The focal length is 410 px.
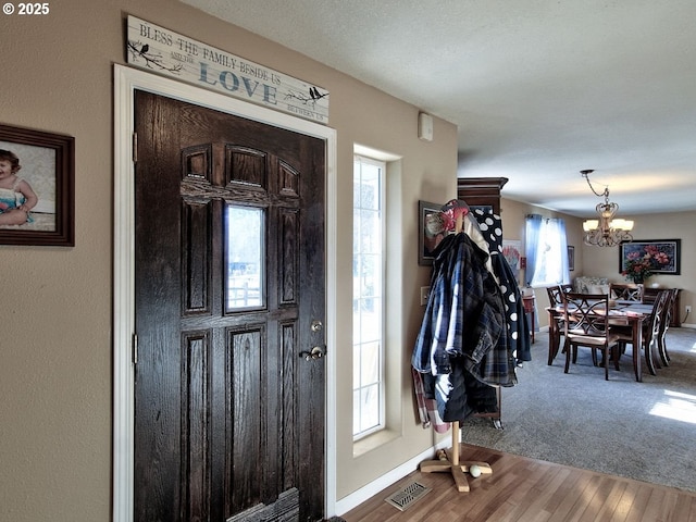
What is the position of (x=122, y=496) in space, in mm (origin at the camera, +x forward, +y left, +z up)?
(1450, 791, -825)

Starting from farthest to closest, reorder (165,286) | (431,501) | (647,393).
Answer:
(647,393)
(431,501)
(165,286)

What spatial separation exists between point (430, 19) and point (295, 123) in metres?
0.74

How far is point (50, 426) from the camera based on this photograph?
1320 mm

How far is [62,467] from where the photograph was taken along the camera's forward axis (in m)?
1.34

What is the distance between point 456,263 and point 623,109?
5.22 feet

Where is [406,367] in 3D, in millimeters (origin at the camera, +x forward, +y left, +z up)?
(2701, -380, -692)

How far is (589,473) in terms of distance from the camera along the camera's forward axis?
2.65 m

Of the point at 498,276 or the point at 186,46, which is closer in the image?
the point at 186,46

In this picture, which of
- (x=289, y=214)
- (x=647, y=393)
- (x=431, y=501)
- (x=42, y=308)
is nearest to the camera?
(x=42, y=308)

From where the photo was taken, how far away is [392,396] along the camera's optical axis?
269 centimetres

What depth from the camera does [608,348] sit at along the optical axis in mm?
4844

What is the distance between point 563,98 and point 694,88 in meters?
0.68

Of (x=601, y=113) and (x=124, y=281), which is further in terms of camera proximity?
(x=601, y=113)

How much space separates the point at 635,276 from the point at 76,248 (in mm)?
10328

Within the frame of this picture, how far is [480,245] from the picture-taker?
259 cm

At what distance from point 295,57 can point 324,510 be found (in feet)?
7.48

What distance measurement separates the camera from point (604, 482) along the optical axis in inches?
100

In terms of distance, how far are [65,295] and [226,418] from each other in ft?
2.62

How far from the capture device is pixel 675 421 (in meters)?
3.54

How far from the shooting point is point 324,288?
214 cm

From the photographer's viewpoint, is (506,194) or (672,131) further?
(506,194)

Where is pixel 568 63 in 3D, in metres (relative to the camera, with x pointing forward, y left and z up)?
(2.10, -1.12, 1.00)
